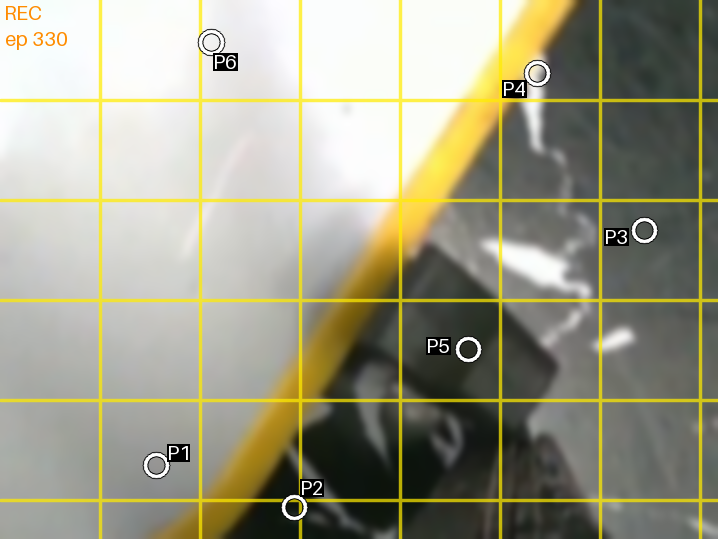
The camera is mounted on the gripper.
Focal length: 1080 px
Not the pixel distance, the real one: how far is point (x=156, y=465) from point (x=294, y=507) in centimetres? 1.9
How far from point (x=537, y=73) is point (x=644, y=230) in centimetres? 2.7
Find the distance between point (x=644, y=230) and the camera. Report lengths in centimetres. 15.2
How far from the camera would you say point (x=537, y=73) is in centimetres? 15.1
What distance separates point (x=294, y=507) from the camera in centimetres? 14.6
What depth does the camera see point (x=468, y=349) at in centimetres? 13.8
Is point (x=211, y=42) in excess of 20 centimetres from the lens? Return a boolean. False
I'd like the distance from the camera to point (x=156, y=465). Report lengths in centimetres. 14.2
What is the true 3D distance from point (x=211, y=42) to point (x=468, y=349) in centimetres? 5.1
